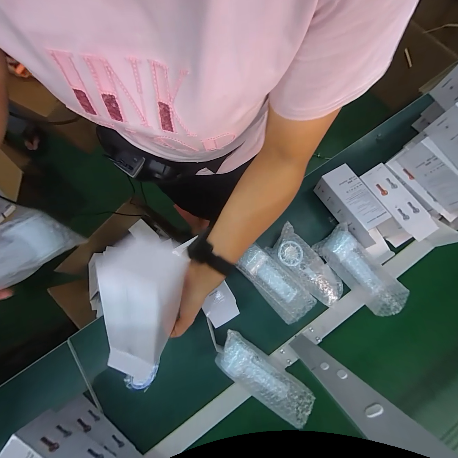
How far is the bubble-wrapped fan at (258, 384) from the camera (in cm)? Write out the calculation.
Endpoints: (223, 346), (309, 415)
Physical size ≈ 23.1 cm
Size in the image = √((309 - 223)² + (415 - 346)²) = 110 px
Focal length ≈ 210 px
Depth = focal length · physical size / size in the image = 210 · 23.1 / 110 = 44.1 cm
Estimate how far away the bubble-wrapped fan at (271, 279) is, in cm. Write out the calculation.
Endpoints: (243, 253), (305, 315)
Physical size ≈ 20.3 cm
Size in the image = √((305 - 243)² + (315 - 253)²) = 88 px
Depth = focal length · physical size / size in the image = 210 · 20.3 / 88 = 48.4 cm
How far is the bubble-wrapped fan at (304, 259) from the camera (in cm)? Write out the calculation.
Endpoints: (278, 237), (340, 298)
Physical size ≈ 20.1 cm
Size in the image = √((340 - 278)² + (298 - 237)²) = 87 px
Depth = focal length · physical size / size in the image = 210 · 20.1 / 87 = 48.5 cm
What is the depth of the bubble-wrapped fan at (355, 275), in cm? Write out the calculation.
Endpoints: (329, 234), (400, 311)
Physical size ≈ 24.2 cm
Size in the image = √((400 - 329)² + (311 - 234)²) = 105 px
Depth = focal length · physical size / size in the image = 210 · 24.2 / 105 = 48.4 cm
